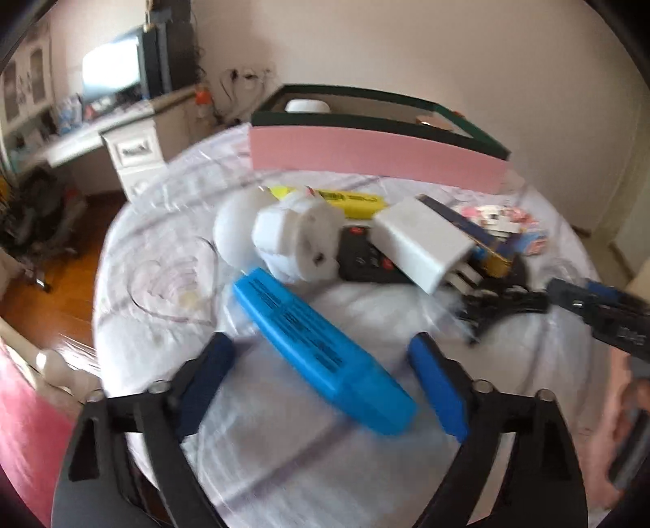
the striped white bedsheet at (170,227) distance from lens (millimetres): 161
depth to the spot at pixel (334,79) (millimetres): 1000
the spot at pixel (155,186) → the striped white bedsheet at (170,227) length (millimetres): 86
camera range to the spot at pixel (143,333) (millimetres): 107
